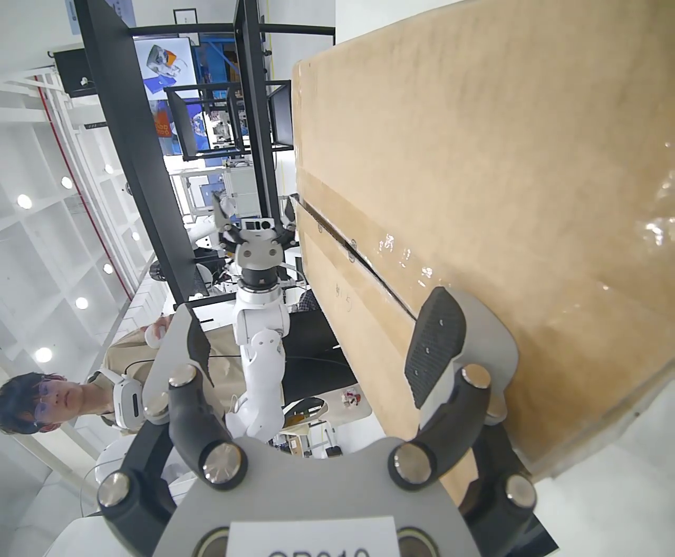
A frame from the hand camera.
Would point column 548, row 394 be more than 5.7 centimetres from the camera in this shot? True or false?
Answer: true
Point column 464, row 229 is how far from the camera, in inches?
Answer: around 3.6 inches
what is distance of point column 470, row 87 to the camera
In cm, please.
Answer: around 7.3 centimetres
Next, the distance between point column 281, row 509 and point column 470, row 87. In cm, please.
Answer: around 12.1 centimetres
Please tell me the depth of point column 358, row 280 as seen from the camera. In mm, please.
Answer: around 194 millimetres
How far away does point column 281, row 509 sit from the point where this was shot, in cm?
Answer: around 5.0 centimetres
